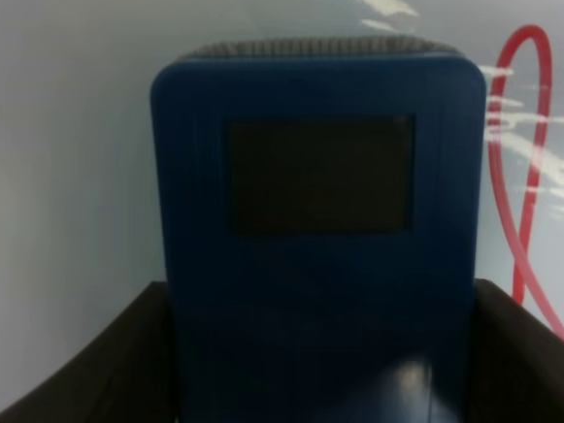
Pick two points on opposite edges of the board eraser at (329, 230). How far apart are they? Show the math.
True size: about 5.8 cm
Edges: (164, 235), (476, 227)
Apparent size = sqrt((476 - 164)^2 + (235 - 227)^2) = 312 px
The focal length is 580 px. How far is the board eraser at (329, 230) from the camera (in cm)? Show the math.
Distance from the camera = focal length * true size / apparent size = 580 * 5.8 / 312 = 10.8 cm
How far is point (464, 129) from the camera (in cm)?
10.4
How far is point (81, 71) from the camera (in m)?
0.135
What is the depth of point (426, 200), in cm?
10.7
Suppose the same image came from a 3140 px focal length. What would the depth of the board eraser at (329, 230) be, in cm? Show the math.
Distance from the camera = focal length * true size / apparent size = 3140 * 5.8 / 312 = 58.4 cm
